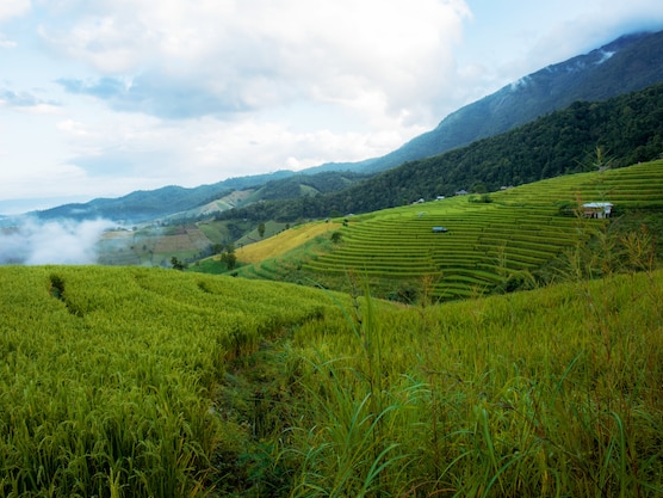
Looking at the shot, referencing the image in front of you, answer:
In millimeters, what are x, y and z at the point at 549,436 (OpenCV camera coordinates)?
(1242, 1071, 2039)

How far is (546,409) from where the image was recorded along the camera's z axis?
233cm

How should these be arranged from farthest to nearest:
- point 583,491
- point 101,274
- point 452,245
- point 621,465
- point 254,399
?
point 452,245 → point 101,274 → point 254,399 → point 583,491 → point 621,465

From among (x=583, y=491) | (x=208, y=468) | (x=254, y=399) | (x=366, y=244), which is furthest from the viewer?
(x=366, y=244)

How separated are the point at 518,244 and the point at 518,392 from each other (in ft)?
160

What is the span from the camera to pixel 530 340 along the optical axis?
447 cm

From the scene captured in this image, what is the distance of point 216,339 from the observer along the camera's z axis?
18.2 ft

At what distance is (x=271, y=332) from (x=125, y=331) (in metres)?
2.56

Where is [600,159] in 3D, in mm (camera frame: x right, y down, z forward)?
(2015, -669, 2686)

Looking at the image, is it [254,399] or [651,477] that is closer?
[651,477]

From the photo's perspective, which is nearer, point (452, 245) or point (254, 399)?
point (254, 399)

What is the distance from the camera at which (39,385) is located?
3332 mm

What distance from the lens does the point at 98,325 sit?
5.40 meters

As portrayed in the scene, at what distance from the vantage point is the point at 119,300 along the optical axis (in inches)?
283

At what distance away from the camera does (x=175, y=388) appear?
324 cm

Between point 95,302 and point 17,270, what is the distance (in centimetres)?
460

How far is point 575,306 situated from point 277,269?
60.4 meters

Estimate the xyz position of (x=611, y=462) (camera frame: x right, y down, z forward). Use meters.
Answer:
(1.35, 1.03, 1.73)

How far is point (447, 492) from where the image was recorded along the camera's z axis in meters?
2.00

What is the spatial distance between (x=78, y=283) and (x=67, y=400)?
672 centimetres

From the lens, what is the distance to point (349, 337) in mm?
5925

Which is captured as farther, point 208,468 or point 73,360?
point 73,360

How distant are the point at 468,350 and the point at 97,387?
3.92m
